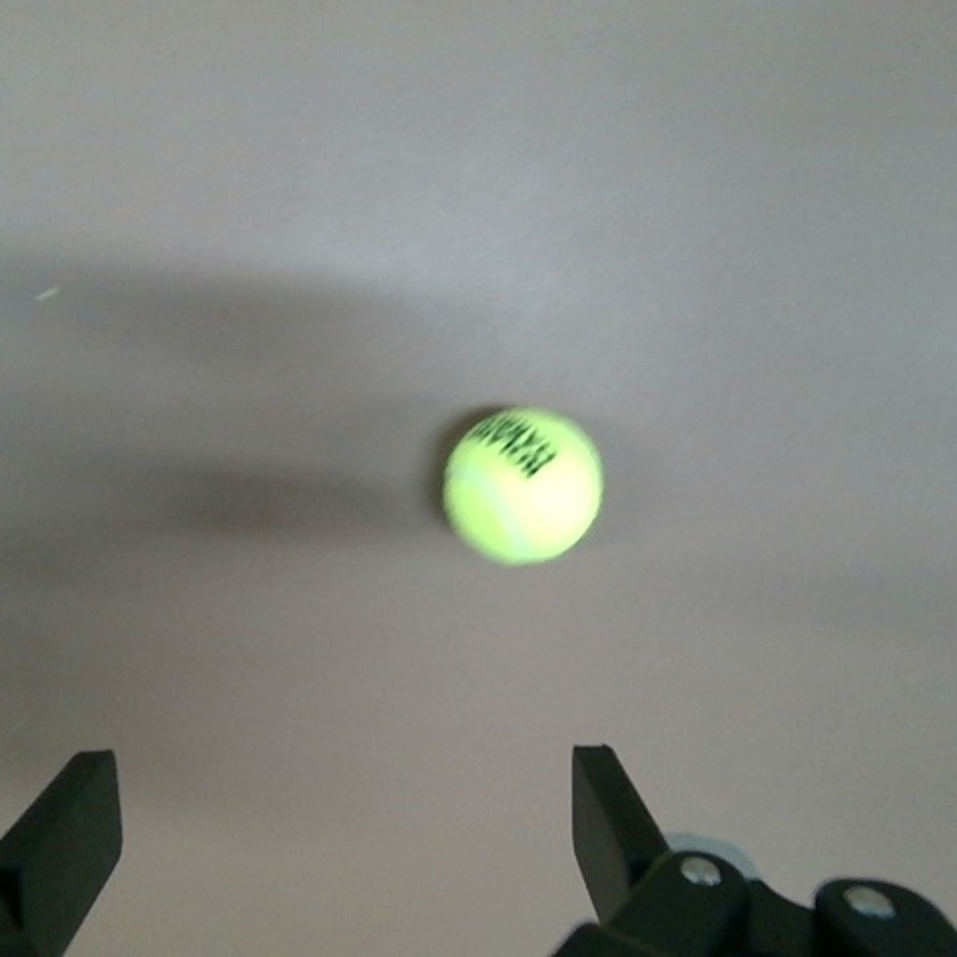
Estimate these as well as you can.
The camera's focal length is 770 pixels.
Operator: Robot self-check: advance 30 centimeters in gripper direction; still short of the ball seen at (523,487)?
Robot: Nope
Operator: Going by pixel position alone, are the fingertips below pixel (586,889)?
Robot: Nope.
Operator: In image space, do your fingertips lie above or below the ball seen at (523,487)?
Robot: In the photo, the fingertips are below the ball seen at (523,487).
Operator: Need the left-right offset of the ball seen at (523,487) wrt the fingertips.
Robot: 64 millimeters to the right, more or less.
